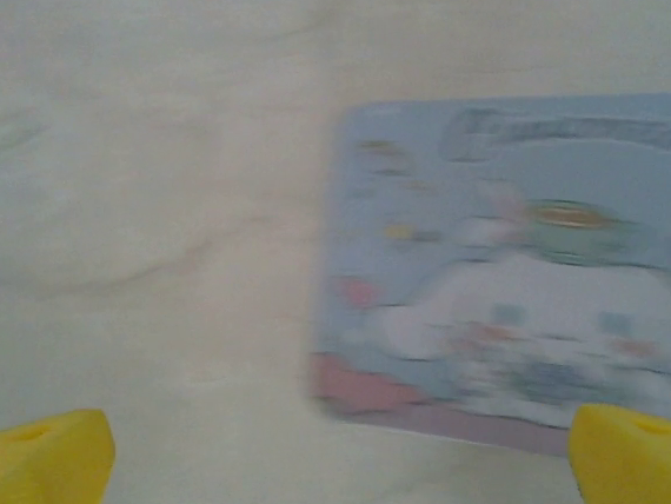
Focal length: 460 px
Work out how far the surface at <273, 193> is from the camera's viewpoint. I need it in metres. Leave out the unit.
0.280

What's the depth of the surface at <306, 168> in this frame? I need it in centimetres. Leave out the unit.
27.7

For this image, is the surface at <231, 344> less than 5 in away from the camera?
Nope.

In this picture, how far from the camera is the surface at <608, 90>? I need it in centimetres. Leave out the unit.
24.0

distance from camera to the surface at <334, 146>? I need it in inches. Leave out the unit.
10.8

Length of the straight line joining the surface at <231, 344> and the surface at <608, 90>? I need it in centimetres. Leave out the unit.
24.8

